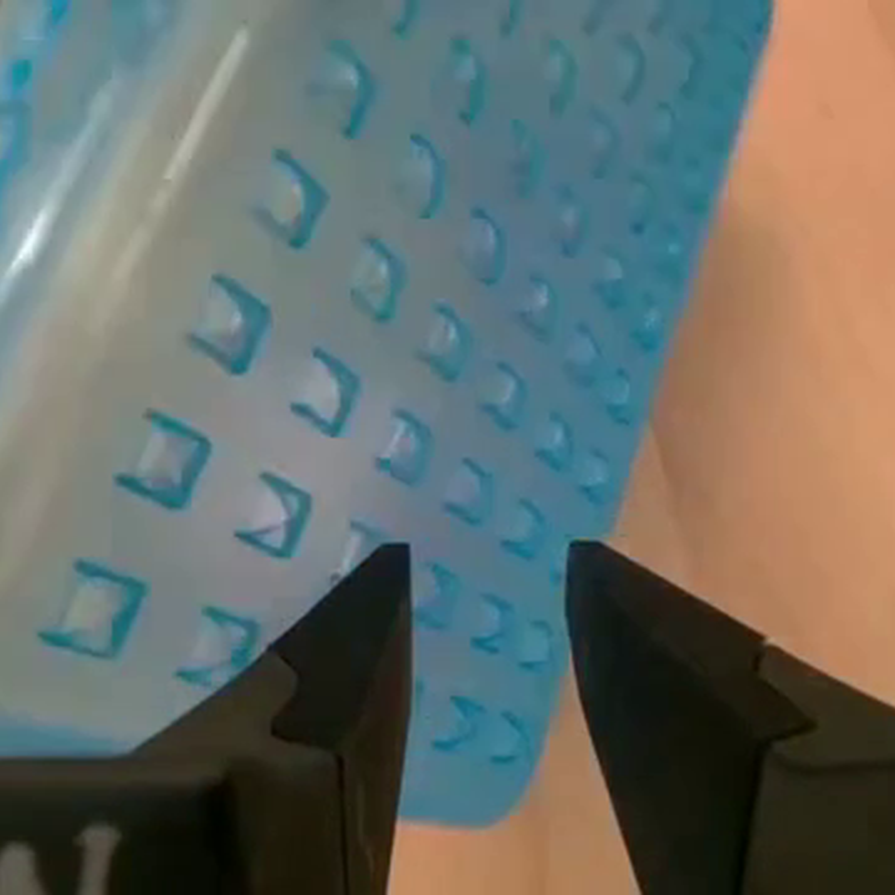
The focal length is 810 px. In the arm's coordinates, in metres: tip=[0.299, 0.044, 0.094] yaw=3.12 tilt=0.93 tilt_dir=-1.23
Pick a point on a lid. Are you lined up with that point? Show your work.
Lid: pixel (331, 324)
Going straight down, the gripper lands at: (652, 710)
Offset right in the picture: about -0.016 m
Offset up in the picture: about 0.034 m
Picture right, in the arm's axes = (cos(yaw), sin(yaw)) = (cos(3.12), sin(3.12)) = (-1.000, 0.022)
Picture up, in the arm's axes = (-sin(yaw), cos(yaw)) = (-0.022, -1.000)
Move = offset right * picture right + offset up * picture up = -0.016 * (-1.000, 0.022) + 0.034 * (-0.022, -1.000) = (0.015, -0.034) m
Goal = tip + move = (0.299, 0.044) + (0.015, -0.034) = (0.314, 0.010) m
Distance to move = sqrt(0.015^2 + (-0.034)^2) = 0.037 m
Lined up (within 0.02 m)? 0.037 >= 0.02, so no
